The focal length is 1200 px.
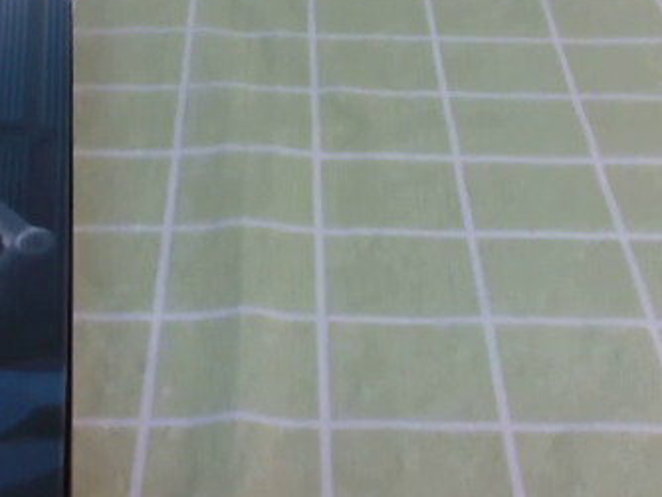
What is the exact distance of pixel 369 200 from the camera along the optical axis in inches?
15.80

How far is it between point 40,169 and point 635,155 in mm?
208

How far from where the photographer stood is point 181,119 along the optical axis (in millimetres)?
431

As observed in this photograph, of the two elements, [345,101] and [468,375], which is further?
[345,101]

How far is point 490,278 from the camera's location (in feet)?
1.23

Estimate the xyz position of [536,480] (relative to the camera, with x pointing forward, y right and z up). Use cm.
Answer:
(31.7, 5.4, -6.1)

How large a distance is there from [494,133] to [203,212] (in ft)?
0.38

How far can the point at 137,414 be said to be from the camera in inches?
12.69

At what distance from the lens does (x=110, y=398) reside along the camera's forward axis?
32.6cm

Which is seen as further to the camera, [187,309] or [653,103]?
[653,103]

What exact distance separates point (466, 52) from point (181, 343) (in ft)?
0.65

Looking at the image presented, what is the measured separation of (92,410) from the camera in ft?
1.06

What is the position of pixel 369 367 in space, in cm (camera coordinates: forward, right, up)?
(34.2, 1.1, -3.4)

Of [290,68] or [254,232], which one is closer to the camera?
[254,232]

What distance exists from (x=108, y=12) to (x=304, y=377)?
21.5 centimetres

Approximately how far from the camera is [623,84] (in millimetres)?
469

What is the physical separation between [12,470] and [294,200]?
140 mm

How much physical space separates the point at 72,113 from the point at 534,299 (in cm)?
17.8

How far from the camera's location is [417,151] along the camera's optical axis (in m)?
0.43

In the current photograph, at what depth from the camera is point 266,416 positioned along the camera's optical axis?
325mm

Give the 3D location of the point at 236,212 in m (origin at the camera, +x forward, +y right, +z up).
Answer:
(0.392, -0.031, 0.012)

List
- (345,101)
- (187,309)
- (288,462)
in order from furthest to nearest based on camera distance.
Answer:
(345,101)
(187,309)
(288,462)

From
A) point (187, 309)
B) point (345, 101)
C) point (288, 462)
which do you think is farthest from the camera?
point (345, 101)
